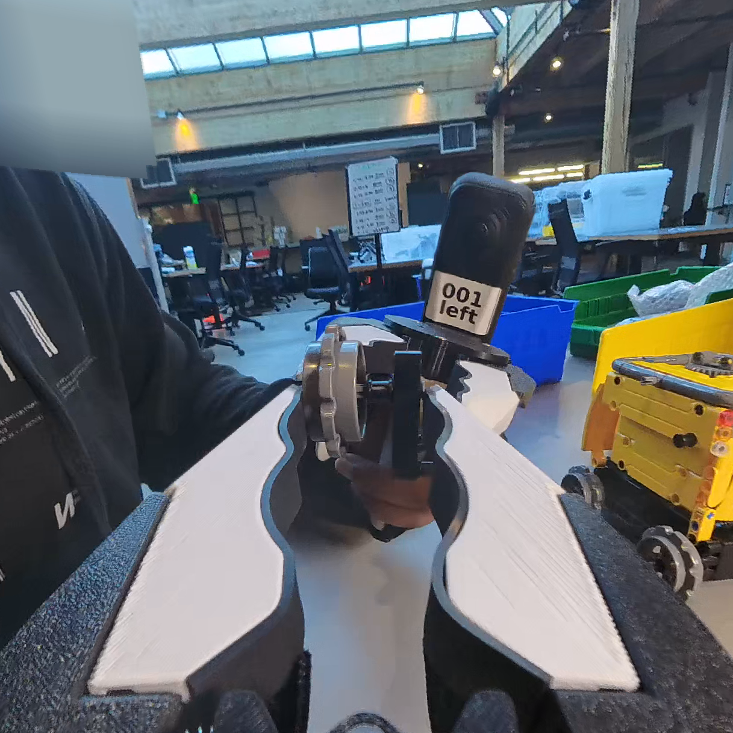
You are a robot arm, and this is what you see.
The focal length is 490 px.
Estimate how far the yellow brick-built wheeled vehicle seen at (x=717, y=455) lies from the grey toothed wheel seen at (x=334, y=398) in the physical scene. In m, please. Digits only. 0.219
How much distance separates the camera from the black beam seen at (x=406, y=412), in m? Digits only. 0.142
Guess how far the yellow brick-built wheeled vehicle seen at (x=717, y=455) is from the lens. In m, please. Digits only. 0.240
